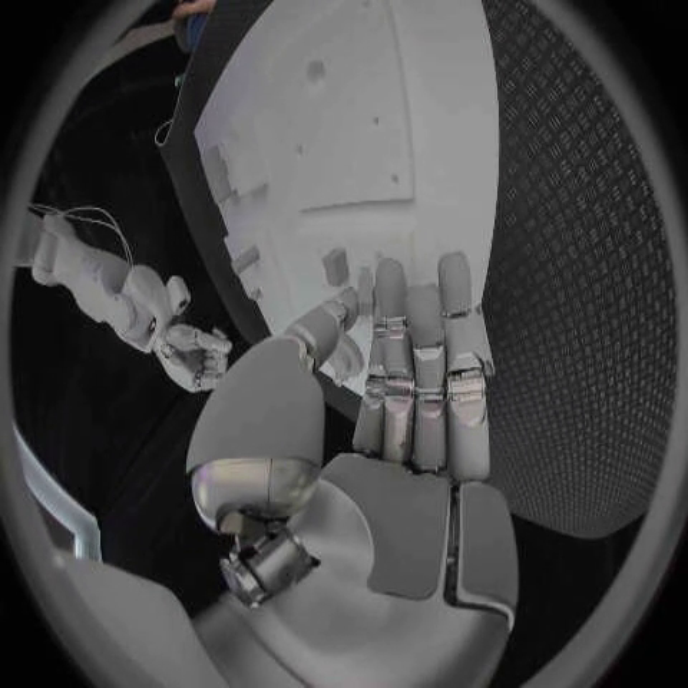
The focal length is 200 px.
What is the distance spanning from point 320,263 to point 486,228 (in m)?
0.15

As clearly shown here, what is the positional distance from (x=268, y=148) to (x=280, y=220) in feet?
0.22

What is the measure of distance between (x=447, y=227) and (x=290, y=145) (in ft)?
0.46

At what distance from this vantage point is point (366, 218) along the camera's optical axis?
0.14 metres

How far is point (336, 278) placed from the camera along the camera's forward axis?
160 mm

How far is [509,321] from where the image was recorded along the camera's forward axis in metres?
0.11

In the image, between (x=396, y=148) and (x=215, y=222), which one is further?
(x=215, y=222)

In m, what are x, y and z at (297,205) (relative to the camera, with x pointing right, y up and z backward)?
(-0.046, 0.105, -0.162)

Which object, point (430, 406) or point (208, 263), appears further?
point (208, 263)

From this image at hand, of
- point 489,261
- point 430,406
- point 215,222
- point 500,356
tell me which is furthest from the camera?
point 215,222

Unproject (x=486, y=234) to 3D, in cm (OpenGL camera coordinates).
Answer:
(8.6, 5.5, -9.4)

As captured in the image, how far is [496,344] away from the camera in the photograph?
130mm

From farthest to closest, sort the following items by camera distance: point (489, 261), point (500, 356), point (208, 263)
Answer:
point (208, 263)
point (500, 356)
point (489, 261)

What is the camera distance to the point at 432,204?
0.11m

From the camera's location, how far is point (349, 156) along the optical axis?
0.11m

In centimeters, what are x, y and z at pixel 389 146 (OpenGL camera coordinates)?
(2.6, 9.7, -9.4)

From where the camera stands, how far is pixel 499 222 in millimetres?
89

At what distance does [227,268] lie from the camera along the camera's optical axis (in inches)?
16.29

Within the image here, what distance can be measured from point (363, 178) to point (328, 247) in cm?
6.4

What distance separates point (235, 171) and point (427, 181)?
0.21 m

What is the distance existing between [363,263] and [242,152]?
16.7cm

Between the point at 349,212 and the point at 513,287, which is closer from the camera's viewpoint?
the point at 513,287

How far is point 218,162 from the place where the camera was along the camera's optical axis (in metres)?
0.17
